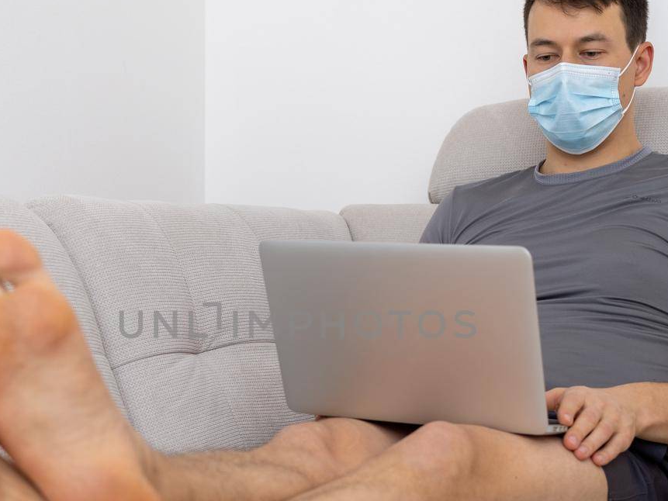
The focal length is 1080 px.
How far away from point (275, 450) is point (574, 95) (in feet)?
3.10

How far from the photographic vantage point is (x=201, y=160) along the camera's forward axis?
9.92 ft

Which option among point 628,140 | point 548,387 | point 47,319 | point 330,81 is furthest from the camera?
point 330,81

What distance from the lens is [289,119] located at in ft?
9.54

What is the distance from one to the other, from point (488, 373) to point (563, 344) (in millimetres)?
409

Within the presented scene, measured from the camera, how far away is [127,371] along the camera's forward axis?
1611mm

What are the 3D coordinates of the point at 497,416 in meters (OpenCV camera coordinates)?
(0.21, 0.21, 1.36)

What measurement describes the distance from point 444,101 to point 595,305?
103 cm

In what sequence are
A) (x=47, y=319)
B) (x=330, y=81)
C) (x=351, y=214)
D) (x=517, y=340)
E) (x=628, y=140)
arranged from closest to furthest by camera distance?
1. (x=47, y=319)
2. (x=517, y=340)
3. (x=628, y=140)
4. (x=351, y=214)
5. (x=330, y=81)

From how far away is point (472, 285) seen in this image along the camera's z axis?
126 cm

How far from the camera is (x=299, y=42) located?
289cm

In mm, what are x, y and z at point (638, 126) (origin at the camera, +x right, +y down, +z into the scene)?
(574, -233, 2083)

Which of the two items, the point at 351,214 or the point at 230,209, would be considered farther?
the point at 351,214

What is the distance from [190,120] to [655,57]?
1.23m

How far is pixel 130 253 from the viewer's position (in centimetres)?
172

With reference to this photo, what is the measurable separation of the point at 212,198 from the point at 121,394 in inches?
58.8

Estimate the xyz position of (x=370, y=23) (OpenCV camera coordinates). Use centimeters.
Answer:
(9, -57, 277)

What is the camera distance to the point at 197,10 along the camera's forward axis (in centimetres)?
299

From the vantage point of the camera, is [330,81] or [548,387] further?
[330,81]

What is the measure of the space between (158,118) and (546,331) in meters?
1.44

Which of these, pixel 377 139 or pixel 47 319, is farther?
pixel 377 139

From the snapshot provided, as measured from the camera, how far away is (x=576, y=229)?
6.14 feet

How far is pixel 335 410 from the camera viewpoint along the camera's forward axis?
1.49m
